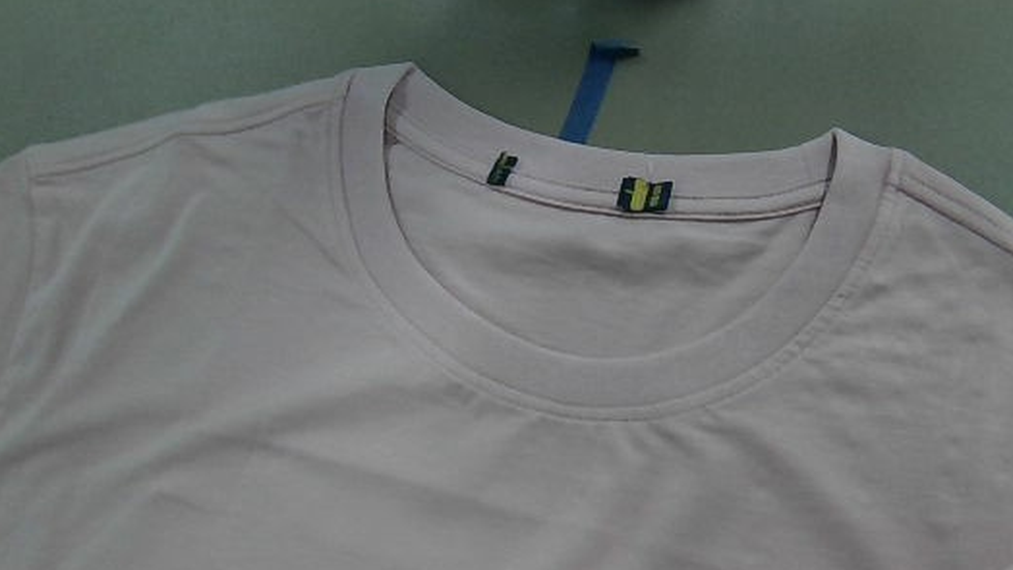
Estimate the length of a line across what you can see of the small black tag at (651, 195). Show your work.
Physical size ≈ 1.7 cm
Edges: (619, 195), (669, 195)
Apparent size = 669 - 619 = 50 px
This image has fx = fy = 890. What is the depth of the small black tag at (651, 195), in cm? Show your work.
Distance = focal length × physical size / apparent size = 890 × 1.7 / 50 = 30.3 cm
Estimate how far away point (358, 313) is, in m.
0.300
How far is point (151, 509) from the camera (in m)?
0.289
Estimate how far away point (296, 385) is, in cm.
29.5
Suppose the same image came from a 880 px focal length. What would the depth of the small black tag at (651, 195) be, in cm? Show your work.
Distance = focal length × physical size / apparent size = 880 × 1.7 / 50 = 29.9 cm
